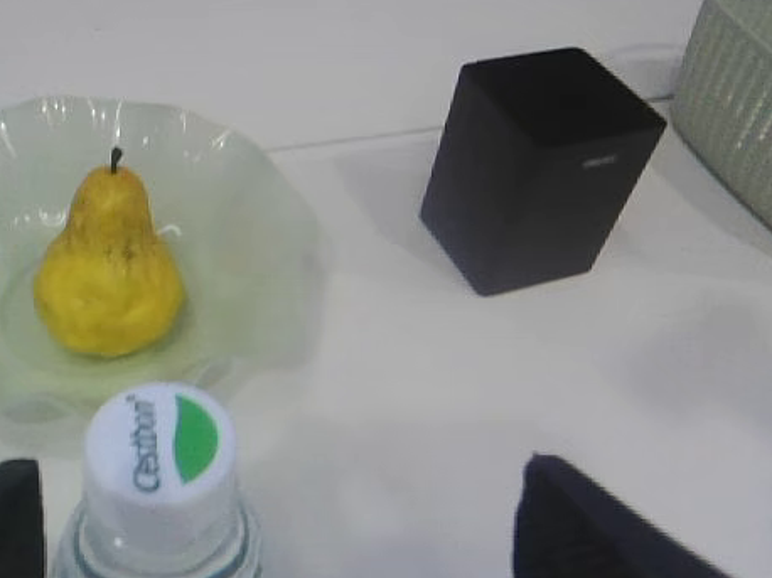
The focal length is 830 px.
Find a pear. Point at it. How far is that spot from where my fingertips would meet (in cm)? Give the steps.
Where the fingertips would meet: at (280, 515), depth ~ 12.0 cm
Pear: at (107, 282), depth ~ 36.2 cm
Forward = object depth - fingertip depth = 36.2 - 12.0 = 24.2 cm
Right of the fingertips ~ -7.1 cm
Down from the fingertips ~ -3.8 cm
Distance = sqrt(forward**2 + right**2 + down**2) = sqrt(24.2**2 + (-7.1)**2 + (-3.8)**2) = 25.5 cm
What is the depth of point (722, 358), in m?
0.43
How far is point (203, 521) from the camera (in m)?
0.18
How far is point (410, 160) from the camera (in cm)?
53.2
